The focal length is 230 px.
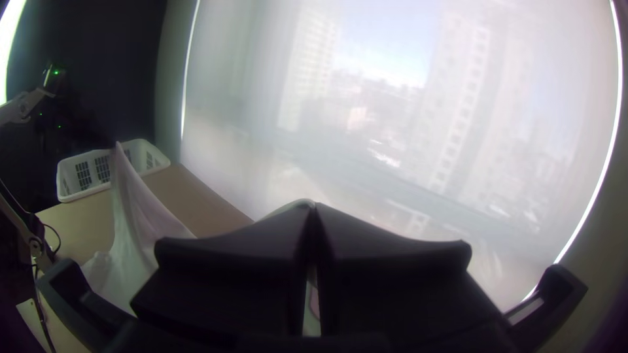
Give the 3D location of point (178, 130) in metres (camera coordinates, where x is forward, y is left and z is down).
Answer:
(1.221, 0.854, -0.123)

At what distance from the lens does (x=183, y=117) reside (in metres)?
1.154

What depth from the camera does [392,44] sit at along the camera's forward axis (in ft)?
1.799

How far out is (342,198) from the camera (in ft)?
2.426

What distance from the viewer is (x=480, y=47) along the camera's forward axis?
0.420m

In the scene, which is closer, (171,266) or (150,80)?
(171,266)

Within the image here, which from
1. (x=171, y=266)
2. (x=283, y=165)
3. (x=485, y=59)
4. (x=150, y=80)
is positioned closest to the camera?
(x=171, y=266)

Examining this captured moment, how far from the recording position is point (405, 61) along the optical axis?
54.3 centimetres

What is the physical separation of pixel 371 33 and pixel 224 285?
2.195ft

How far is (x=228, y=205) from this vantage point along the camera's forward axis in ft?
2.290

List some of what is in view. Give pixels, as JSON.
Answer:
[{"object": "shirt", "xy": [141, 221]}]

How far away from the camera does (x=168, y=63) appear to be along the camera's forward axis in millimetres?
1187

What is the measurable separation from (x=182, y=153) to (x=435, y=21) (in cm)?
143.2

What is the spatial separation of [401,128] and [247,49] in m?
0.649

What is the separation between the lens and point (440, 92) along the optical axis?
1.687 ft

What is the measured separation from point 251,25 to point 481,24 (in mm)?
808

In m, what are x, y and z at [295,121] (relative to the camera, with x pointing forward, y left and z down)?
(0.766, 0.066, -0.099)

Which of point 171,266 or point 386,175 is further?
point 386,175
